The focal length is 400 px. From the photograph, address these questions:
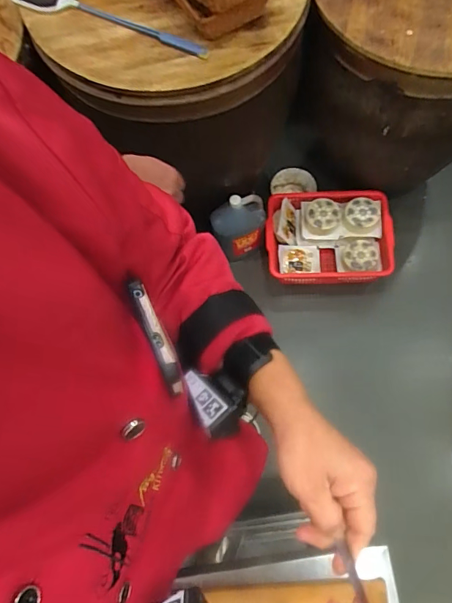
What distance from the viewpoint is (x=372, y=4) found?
3.694ft

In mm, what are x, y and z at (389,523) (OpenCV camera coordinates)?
(701, 947, 1564)

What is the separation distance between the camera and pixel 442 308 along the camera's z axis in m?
1.74

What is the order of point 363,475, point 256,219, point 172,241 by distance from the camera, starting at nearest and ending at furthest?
point 363,475 < point 172,241 < point 256,219

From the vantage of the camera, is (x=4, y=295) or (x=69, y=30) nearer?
(x=4, y=295)

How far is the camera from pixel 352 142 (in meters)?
1.44

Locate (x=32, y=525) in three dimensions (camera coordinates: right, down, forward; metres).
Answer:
(-0.098, 0.114, 0.202)

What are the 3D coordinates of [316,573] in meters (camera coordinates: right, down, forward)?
(0.132, 0.397, 0.536)

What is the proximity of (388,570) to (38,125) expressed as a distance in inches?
25.50

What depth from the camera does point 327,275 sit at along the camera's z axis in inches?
57.30

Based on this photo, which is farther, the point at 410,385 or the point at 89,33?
the point at 410,385

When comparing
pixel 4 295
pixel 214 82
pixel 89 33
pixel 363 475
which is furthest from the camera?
pixel 89 33

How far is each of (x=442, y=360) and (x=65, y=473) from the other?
188.7 centimetres

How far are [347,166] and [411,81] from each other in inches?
20.62

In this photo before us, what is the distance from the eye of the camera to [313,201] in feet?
5.16

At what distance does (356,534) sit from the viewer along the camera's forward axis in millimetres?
278

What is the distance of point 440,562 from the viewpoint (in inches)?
55.44

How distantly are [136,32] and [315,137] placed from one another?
750mm

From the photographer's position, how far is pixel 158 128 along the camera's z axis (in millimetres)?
1113

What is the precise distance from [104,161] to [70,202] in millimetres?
52

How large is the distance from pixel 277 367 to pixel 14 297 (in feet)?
0.66

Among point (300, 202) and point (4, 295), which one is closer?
point (4, 295)

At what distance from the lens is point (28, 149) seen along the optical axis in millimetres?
224
